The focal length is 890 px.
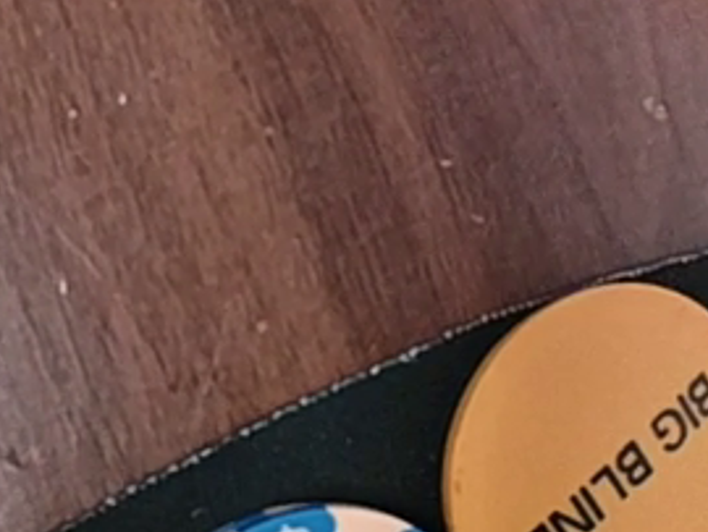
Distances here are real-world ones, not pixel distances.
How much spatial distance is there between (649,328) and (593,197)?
19mm

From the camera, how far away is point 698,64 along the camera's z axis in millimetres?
124

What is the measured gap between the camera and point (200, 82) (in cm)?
10.5

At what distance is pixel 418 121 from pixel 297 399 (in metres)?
0.04

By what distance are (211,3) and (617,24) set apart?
5.8 cm

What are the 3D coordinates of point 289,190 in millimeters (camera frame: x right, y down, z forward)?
(-8, -9, 107)

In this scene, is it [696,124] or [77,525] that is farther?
[696,124]

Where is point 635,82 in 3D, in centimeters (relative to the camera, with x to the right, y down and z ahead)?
(4.0, -2.6, 12.1)

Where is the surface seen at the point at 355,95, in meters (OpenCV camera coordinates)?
(0.000, -0.021, 0.110)

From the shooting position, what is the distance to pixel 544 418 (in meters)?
0.11

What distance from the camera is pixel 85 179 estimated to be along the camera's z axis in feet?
0.33

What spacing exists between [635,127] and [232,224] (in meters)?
0.06

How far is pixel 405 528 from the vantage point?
0.330 ft

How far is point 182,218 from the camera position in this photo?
0.10 m

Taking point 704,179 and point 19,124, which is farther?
point 704,179

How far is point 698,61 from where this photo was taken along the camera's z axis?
4.88 inches

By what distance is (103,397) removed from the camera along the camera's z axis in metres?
0.10

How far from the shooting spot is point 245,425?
0.10 metres

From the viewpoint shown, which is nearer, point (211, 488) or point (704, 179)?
point (211, 488)
